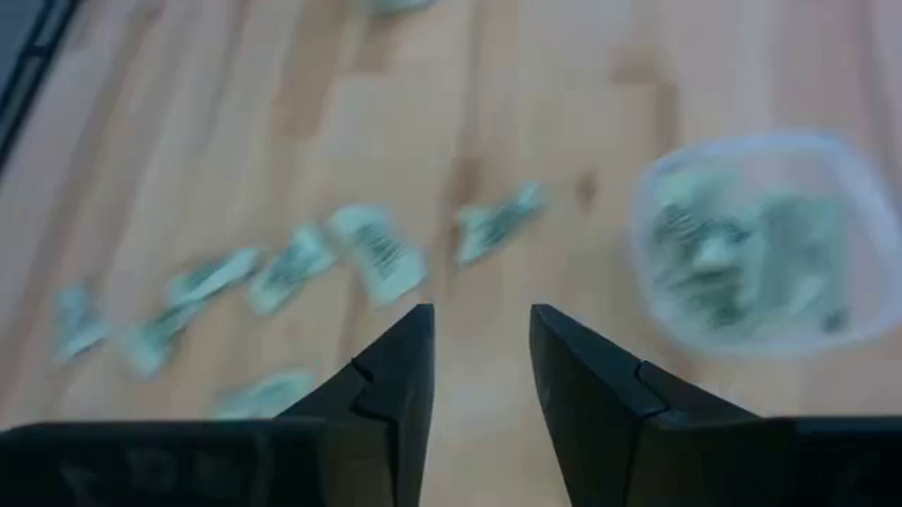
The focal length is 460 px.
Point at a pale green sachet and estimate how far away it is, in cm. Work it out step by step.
Location: (305, 258)
Opposite edges: (249, 300), (323, 240)
Apparent size = sqrt((323 - 249)**2 + (300 - 240)**2) = 95 px
Real size ~ 5.5 cm
Distance from the camera = focal length * real size / apparent size = 460 * 5.5 / 95 = 26.6 cm
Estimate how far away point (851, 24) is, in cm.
24.6
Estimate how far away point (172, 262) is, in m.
0.296
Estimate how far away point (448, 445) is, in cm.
22.2
